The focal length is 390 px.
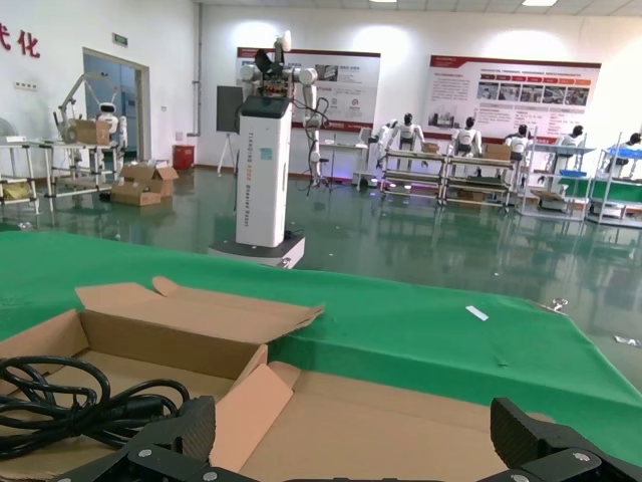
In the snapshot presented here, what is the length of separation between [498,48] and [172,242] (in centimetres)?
544.6

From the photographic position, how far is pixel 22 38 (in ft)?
14.615

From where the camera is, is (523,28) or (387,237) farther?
(523,28)

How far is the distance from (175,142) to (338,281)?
676.6 cm

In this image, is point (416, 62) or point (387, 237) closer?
point (387, 237)

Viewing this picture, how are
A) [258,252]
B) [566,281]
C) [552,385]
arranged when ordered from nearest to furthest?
1. [552,385]
2. [258,252]
3. [566,281]

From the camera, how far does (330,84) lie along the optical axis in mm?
6327

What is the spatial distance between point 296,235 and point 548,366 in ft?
8.430

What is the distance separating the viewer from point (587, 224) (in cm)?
525.5

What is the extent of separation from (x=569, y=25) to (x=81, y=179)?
278.20 inches

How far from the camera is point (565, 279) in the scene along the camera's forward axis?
10.602 ft

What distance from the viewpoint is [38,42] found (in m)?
4.612

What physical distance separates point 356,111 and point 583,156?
133.23 inches

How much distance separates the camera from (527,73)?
5818mm

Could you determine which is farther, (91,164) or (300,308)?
(91,164)

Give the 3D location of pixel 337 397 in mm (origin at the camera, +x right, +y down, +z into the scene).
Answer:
(16, 173, 441)

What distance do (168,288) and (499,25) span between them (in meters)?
6.750

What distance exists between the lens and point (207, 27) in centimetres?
661.1

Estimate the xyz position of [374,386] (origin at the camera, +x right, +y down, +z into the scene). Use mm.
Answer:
(62, 171, 471)

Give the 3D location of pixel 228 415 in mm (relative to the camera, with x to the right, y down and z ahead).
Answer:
(-79, 142, 323)

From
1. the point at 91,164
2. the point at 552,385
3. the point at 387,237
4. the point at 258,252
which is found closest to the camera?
the point at 552,385

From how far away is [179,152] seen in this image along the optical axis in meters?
6.755

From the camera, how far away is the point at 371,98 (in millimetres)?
6270
